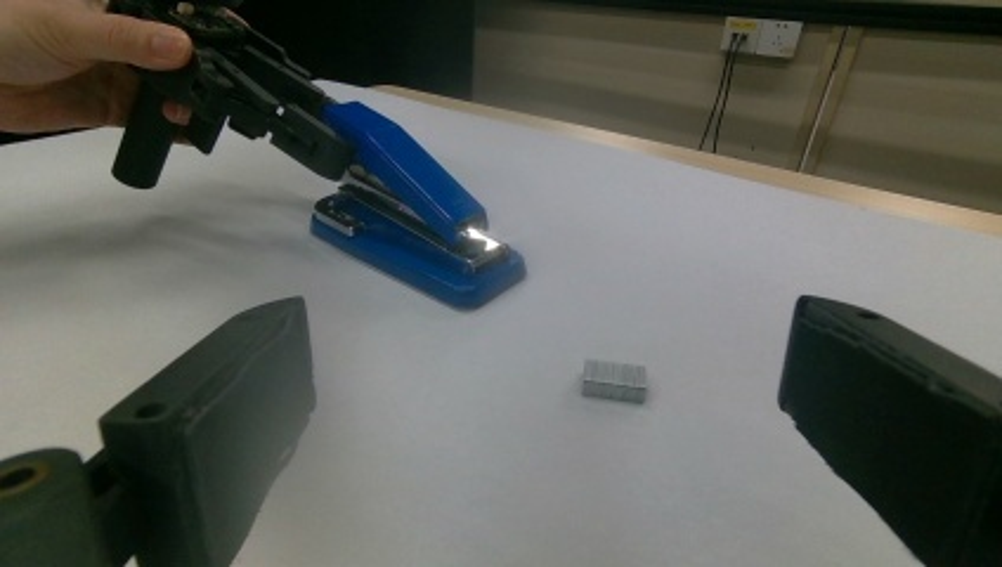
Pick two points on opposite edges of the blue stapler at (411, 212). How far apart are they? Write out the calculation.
Actual size ≈ 6.3 cm
Edges: (380, 270), (438, 164)
Size in pixels = √((438 - 380)² + (270 - 164)²) = 121 px
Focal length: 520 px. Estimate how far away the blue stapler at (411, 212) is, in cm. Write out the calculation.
Depth = focal length × actual size / size in pixels = 520 × 6.3 / 121 = 27.1 cm
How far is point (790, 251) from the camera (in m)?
0.289
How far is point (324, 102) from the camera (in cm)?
30.4
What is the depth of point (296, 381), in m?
0.086
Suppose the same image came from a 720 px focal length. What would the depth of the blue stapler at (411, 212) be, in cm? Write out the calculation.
Depth = focal length × actual size / size in pixels = 720 × 6.3 / 121 = 37.5 cm
